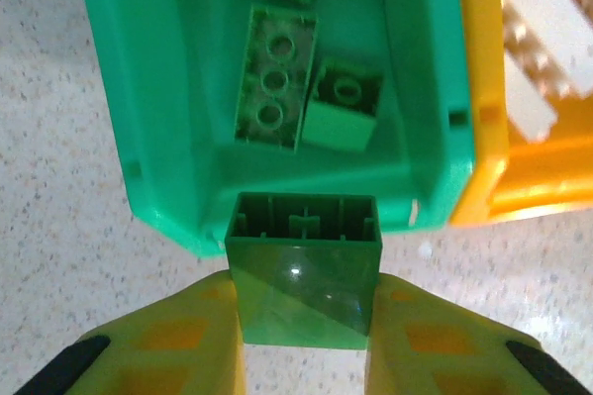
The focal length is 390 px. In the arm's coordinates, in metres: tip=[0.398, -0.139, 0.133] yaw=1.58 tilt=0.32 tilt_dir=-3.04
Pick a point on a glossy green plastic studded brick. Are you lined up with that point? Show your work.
Glossy green plastic studded brick: pixel (302, 265)
Where the gripper would land: (305, 298)
Error right in the picture ≈ -0.001 m
Error up in the picture ≈ 0.013 m
Picture right, in the arm's axes = (cos(yaw), sin(yaw)) = (cos(1.58), sin(1.58)) = (-0.009, 1.000)
Picture up, in the arm's axes = (-sin(yaw), cos(yaw)) = (-1.000, -0.009)
Move = error right * picture right + error up * picture up = -0.001 * (-0.009, 1.000) + 0.013 * (-1.000, -0.009) = (-0.013, -0.001) m
Target = tip + move = (0.398, -0.139) + (-0.013, -0.001) = (0.385, -0.140) m
Distance to move = sqrt((-0.013)^2 + (-0.001)^2) = 0.013 m
Lined up (within 0.02 m)? 0.013 < 0.02, so yes
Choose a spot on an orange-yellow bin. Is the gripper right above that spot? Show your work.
Orange-yellow bin: pixel (517, 187)
Where the gripper would land: (305, 298)
Error right in the picture ≈ 0.087 m
Error up in the picture ≈ 0.010 m
Picture right, in the arm's axes = (cos(yaw), sin(yaw)) = (cos(1.58), sin(1.58)) = (-0.009, 1.000)
Picture up, in the arm's axes = (-sin(yaw), cos(yaw)) = (-1.000, -0.009)
Move = error right * picture right + error up * picture up = 0.087 * (-0.009, 1.000) + 0.010 * (-1.000, -0.009) = (-0.011, 0.087) m
Target = tip + move = (0.398, -0.139) + (-0.011, 0.087) = (0.387, -0.052) m
Distance to move = sqrt((-0.011)^2 + 0.087^2) = 0.088 m
Lined up (within 0.02 m)? 0.088 >= 0.02, so no
